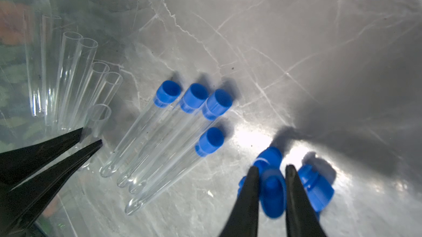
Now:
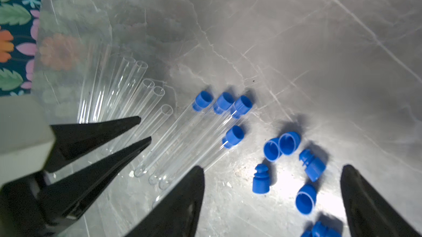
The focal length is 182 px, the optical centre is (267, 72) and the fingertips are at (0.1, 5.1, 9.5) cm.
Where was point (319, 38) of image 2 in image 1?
[327, 6]
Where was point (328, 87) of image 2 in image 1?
[340, 81]
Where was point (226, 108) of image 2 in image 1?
[197, 106]
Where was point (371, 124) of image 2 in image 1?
[403, 136]
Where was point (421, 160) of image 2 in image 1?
out of view
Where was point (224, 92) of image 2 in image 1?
[194, 83]
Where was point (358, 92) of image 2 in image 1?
[386, 90]
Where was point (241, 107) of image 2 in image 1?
[216, 107]
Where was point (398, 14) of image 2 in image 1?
out of view
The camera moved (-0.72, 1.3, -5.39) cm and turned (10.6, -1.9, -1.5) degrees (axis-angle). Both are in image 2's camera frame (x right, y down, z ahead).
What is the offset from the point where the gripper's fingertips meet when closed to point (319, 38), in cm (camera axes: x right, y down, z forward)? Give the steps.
Same point in image 1: (327, 6)
Lens distortion: small
Without the rotation = (327, 6) rotated by (-10.6, 1.9, 1.5) degrees = (332, 43)
Parallax in x = 332 − 319 = 13 px
Pixels from centre = 332 − 267 = 65 px
Depth = (focal length × move right − pixels from centre × move ahead) / parallax = (182 × (-0.72) − 65 × (-5.39)) / 13 = (-131.04 − (-350.35)) / 13 = 219.31 / 13 = 16.9 cm
Right of the camera ≈ 4.8 cm
Down from the camera ≈ -2.9 cm
Offset = (right, down, depth) − fingertips = (4.8, -2.9, 16.9) − (0.1, 5.1, 9.5) = (4.7, -8.0, 7.4) cm
Between the fingers? no
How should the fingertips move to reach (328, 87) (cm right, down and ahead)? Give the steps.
Same point in image 1: (340, 81)
Lens distortion: small
Without the rotation = (340, 81) rotated by (-10.6, 1.9, 1.5) degrees = (349, 118)
Parallax in y = 118 − 87 = 31 px
Pixels from centre = 118 − 72 = 46 px
Depth = (focal length × move down − pixels from centre × move ahead) / parallax = (182 × 1.3 − 46 × (-5.39)) / 31 = (236.6 − (-247.94)) / 31 = 484.54 / 31 = 15.6 cm
Right of the camera = (x − centre x) × depth / focal length = (328 − 267) × 15.6 / 182 = 5.2 cm
Down from the camera = (y − centre y) × depth / focal length = (87 − 72) × 15.6 / 182 = 1.3 cm
Offset = (right, down, depth) − fingertips = (5.2, 1.3, 15.6) − (0.1, 5.1, 9.5) = (5.1, -3.8, 6.1) cm
Between the fingers? no
